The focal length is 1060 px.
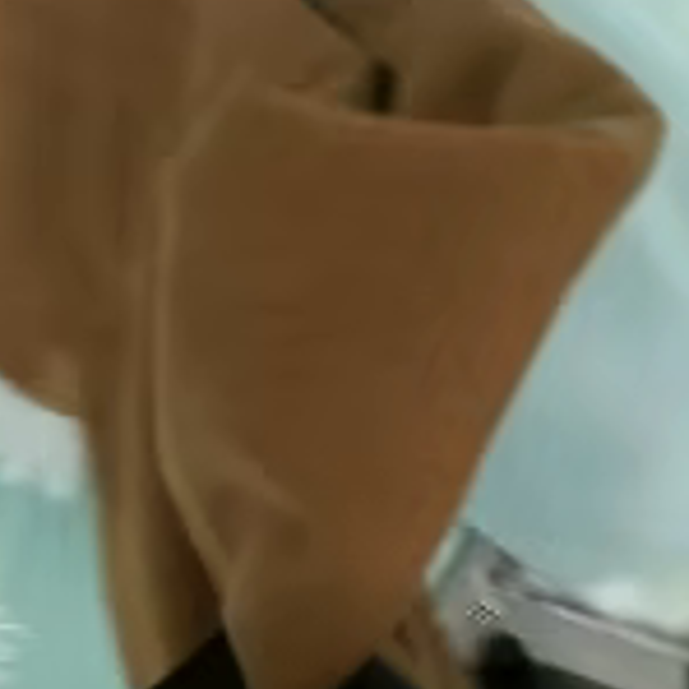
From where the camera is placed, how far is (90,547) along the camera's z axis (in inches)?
18.77

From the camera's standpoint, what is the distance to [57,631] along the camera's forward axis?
0.493 m

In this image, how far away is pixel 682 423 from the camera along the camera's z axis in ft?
1.419

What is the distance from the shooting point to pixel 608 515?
0.449 meters

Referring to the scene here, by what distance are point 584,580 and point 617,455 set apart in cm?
6.2

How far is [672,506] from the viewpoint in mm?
446

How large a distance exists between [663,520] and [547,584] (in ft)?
0.184

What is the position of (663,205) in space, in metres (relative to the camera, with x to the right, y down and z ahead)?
(0.117, -0.050, 0.405)

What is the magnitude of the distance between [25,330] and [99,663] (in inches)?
6.98

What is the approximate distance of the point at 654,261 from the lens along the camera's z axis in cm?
41.1

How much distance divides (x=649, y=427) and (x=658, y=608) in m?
0.088

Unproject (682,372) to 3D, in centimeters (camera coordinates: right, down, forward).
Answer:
(13.1, 1.1, 42.5)

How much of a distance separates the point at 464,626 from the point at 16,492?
0.213m

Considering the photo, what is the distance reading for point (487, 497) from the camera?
1.470 feet

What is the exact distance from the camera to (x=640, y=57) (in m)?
0.390

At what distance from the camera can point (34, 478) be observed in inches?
18.49

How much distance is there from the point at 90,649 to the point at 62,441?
109mm

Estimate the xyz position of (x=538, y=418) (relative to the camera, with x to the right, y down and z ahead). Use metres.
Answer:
(0.078, 0.030, 0.434)
